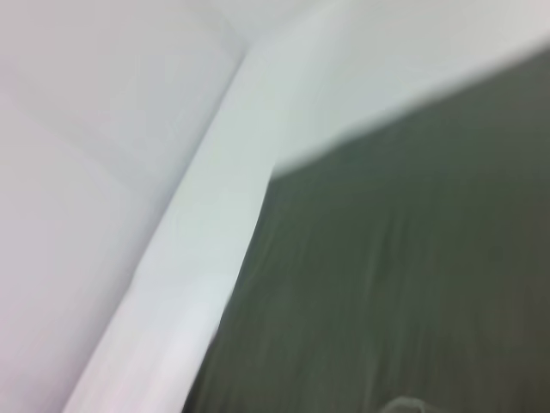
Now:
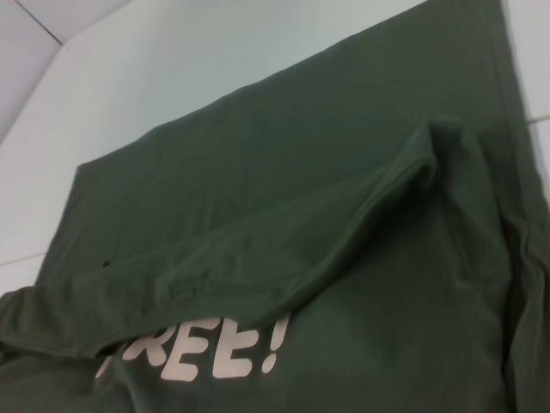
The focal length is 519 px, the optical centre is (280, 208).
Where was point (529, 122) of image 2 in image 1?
out of view
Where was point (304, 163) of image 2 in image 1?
[488, 197]
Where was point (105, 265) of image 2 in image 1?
[290, 288]
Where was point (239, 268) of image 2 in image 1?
[424, 299]
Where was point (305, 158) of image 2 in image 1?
[489, 193]
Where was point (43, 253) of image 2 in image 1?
[232, 274]
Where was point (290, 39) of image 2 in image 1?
[463, 71]
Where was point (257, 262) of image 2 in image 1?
[443, 295]
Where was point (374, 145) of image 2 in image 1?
out of view
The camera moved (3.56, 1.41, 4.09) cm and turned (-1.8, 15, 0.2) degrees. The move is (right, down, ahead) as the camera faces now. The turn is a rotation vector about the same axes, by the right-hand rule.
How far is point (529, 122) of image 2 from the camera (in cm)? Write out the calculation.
Same point in image 1: out of view, so can't triangulate
Depth ≈ 34.1 cm
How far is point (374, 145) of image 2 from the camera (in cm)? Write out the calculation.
Same point in image 1: out of view, so can't triangulate
Depth ≈ 40.8 cm
